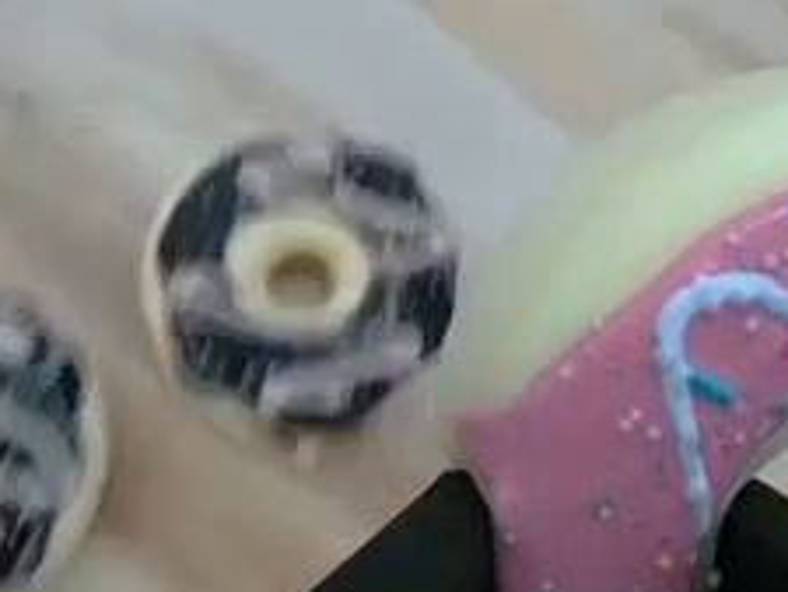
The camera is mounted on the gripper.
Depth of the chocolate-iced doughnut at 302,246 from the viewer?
About 11.6 inches.
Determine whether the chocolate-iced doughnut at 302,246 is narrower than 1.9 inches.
No.
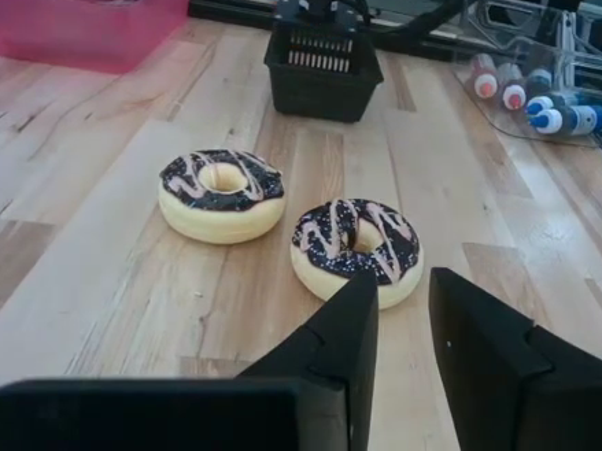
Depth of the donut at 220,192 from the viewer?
About 11.0 inches.
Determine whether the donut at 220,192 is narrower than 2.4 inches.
No.
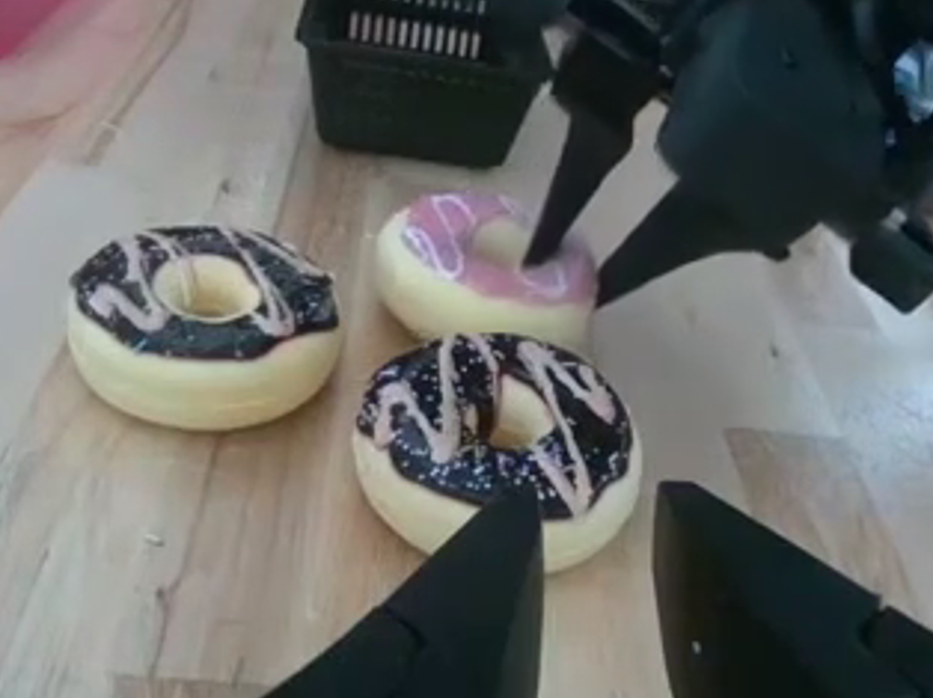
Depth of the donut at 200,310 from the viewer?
About 11.7 inches.
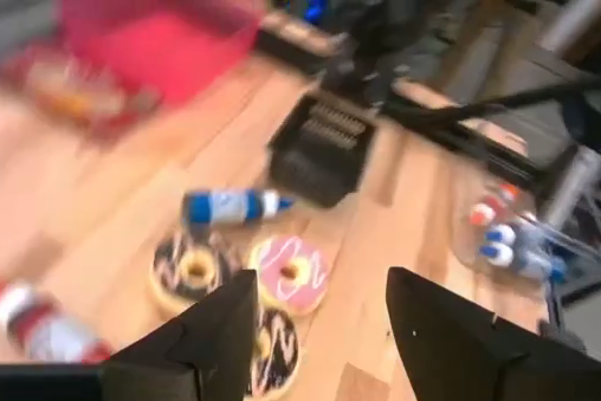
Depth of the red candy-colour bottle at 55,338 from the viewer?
About 10.3 inches.
